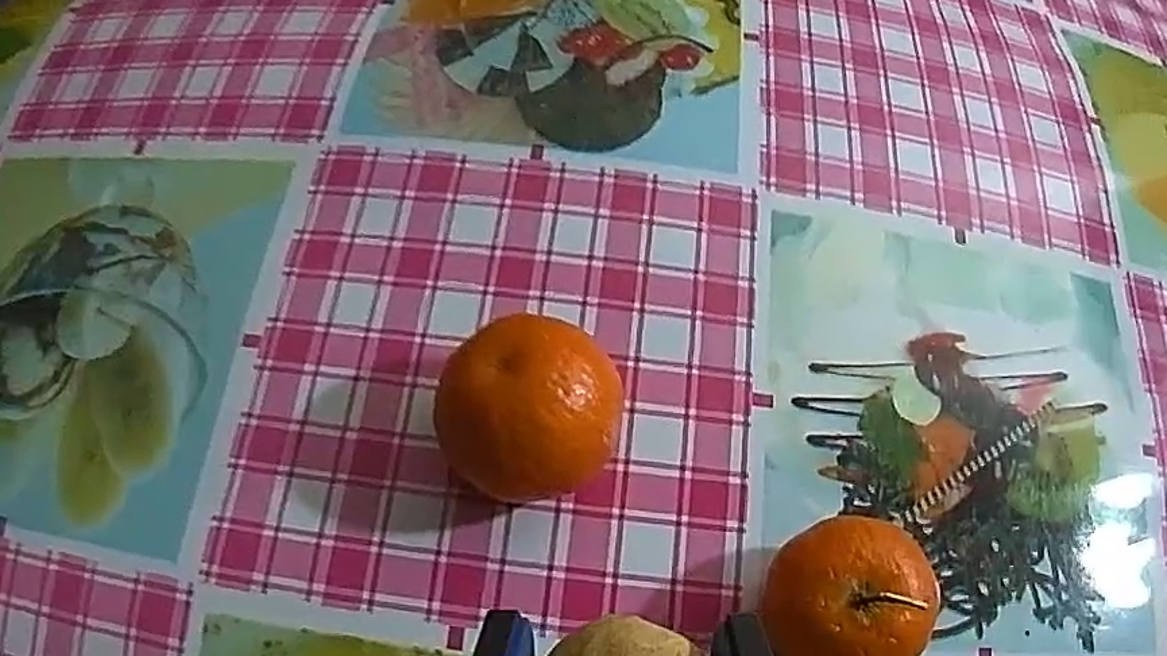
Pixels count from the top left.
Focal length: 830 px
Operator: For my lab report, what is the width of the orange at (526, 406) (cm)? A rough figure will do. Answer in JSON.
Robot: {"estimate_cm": 4}
